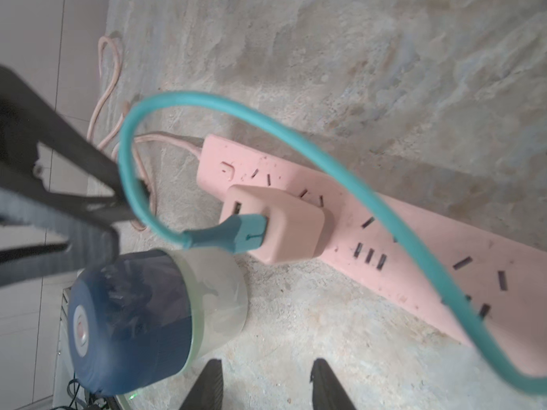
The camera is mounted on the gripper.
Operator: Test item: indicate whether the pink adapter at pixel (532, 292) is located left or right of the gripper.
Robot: right
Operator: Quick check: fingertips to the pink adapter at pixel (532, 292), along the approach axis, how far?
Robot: about 1.8 cm
